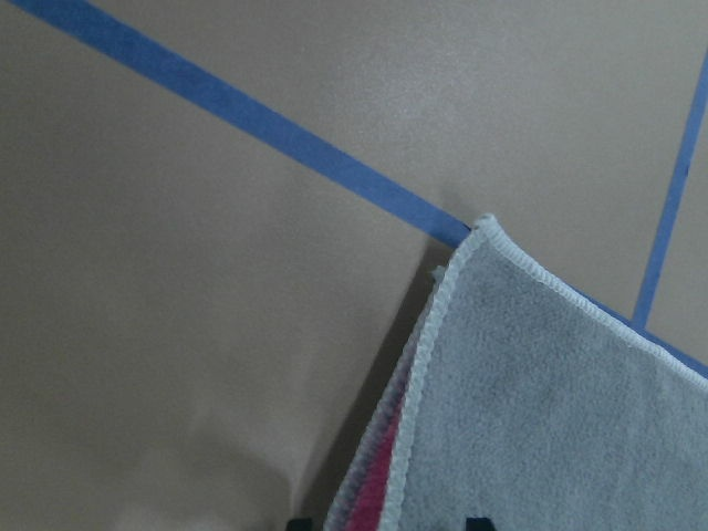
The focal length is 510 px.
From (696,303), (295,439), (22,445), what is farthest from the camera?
(696,303)

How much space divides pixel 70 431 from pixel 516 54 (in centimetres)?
19.3

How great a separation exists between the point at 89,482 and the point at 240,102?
0.372 feet

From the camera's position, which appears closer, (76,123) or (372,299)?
(76,123)

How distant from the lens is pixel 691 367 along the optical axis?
24.1cm

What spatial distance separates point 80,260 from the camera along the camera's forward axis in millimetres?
134

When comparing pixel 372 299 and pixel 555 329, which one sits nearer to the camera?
pixel 372 299

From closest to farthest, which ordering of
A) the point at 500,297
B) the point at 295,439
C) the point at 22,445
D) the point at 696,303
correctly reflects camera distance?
1. the point at 22,445
2. the point at 295,439
3. the point at 500,297
4. the point at 696,303

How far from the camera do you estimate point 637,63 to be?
0.733 feet

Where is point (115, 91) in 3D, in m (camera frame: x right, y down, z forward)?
(-0.064, -0.047, 0.137)

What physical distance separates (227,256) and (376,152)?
60 millimetres

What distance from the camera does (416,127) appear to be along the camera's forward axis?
0.177 m

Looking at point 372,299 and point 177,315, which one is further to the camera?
point 372,299

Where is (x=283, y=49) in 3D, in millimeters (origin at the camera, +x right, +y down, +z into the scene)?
(-21, -67, 156)

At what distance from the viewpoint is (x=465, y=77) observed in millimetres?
185

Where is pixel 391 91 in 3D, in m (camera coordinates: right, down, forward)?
(0.012, -0.059, 0.172)

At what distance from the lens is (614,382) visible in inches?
8.40

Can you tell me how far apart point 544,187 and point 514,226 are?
0.071ft

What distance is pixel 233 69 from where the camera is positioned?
0.150m

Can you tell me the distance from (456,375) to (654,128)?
148mm

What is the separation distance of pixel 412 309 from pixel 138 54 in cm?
11.3

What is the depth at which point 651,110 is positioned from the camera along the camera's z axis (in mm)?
228

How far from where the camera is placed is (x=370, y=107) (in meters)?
0.169
